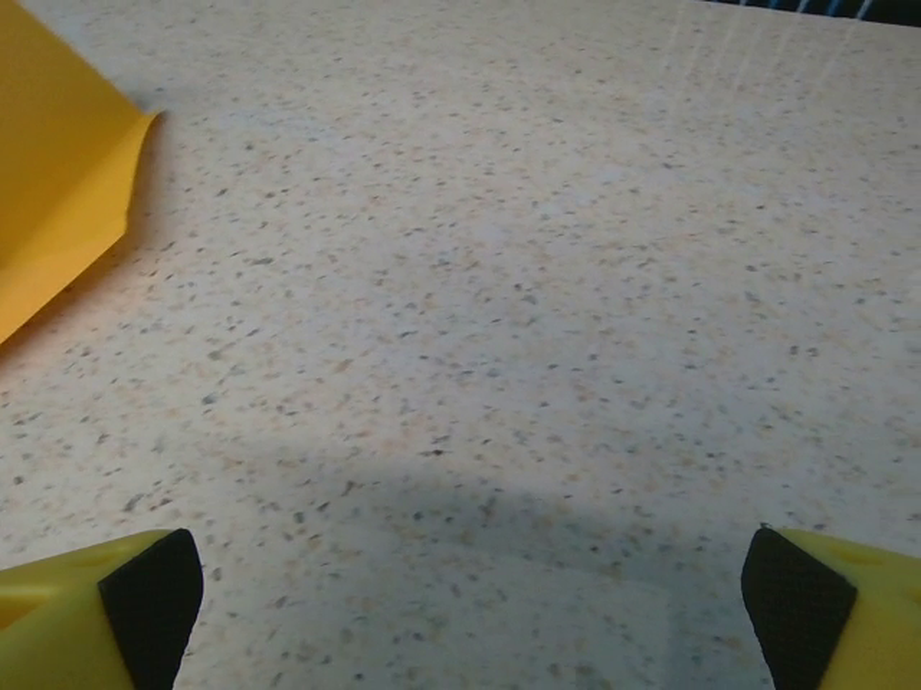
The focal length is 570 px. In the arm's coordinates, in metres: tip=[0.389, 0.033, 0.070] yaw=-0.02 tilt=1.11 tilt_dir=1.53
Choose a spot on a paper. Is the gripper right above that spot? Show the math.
Paper: at (72, 135)
Spot straight below the gripper: (458, 634)
Offset right in the picture: about -0.158 m
Offset up in the picture: about 0.176 m
Picture right, in the arm's axes = (cos(yaw), sin(yaw)) = (cos(-0.02), sin(-0.02)) = (1.000, -0.020)
Picture up, in the arm's axes = (-sin(yaw), cos(yaw)) = (0.020, 1.000)
Move = offset right * picture right + offset up * picture up = -0.158 * (1.000, -0.020) + 0.176 * (0.020, 1.000) = (-0.154, 0.179) m
Goal = tip + move = (0.389, 0.033) + (-0.154, 0.179) = (0.235, 0.212) m
Distance to move = sqrt((-0.154)^2 + 0.179^2) = 0.236 m
Lined up (within 0.02 m)? 0.236 >= 0.02, so no
